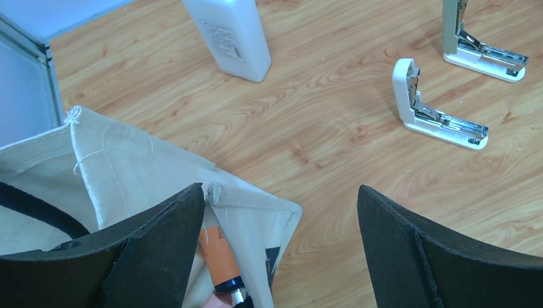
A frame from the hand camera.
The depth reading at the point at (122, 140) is 21.6 cm.
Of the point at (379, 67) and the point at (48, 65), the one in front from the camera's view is the point at (379, 67).
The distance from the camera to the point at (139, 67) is 51.0 cm.
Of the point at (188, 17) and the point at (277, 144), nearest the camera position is the point at (277, 144).
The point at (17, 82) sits 51.9 cm from the camera.
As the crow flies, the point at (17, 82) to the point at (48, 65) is 8.2 cm.
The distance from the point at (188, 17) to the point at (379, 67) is 34.1 cm.
